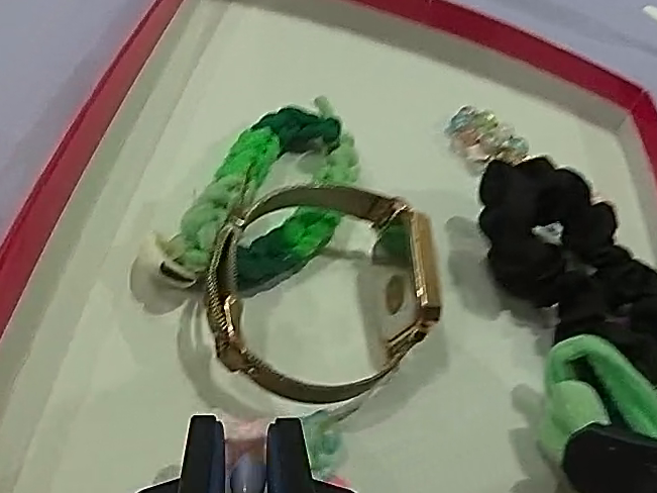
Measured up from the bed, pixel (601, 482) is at 0.035 meters.
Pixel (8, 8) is 0.000 meters above the bed.
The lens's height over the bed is 0.140 meters.
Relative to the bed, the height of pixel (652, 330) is 0.025 meters.
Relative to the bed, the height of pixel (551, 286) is 0.021 meters.
